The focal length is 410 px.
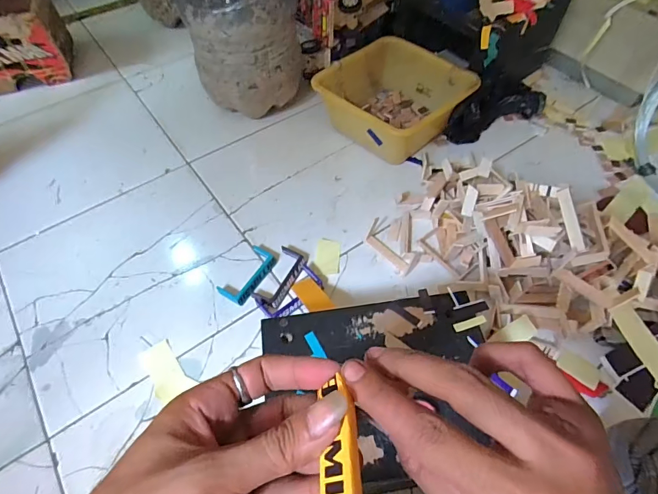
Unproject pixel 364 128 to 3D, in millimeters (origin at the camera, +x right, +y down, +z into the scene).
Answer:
(70, -234, 818)

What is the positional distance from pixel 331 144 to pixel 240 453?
79.4 cm

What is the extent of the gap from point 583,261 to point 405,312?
0.32 metres

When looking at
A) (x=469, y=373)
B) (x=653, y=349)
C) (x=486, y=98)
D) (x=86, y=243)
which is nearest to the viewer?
(x=469, y=373)

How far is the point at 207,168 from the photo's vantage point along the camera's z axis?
0.88m

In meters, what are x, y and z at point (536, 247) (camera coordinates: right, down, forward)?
(0.333, 0.000, 0.658)

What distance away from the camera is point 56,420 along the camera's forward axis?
0.60m

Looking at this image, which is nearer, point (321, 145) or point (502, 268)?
point (502, 268)

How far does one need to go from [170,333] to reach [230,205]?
0.899ft

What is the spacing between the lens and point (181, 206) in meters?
0.82

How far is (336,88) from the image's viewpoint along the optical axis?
896 millimetres

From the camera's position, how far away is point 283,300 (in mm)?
692

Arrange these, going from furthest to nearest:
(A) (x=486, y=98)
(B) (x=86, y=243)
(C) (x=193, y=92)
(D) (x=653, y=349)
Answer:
1. (C) (x=193, y=92)
2. (A) (x=486, y=98)
3. (B) (x=86, y=243)
4. (D) (x=653, y=349)

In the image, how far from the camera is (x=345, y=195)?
0.82 meters

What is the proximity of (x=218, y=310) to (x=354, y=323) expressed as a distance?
270 mm

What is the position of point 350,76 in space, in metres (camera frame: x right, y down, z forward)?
(0.048, -0.369, 0.895)

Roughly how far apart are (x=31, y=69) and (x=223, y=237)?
2.259 ft

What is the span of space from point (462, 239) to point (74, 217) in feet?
2.38

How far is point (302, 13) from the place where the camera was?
94.1cm

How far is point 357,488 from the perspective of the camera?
0.543 ft

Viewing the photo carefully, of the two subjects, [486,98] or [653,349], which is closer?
[653,349]

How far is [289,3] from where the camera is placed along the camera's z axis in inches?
31.51

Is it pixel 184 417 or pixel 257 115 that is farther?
pixel 257 115
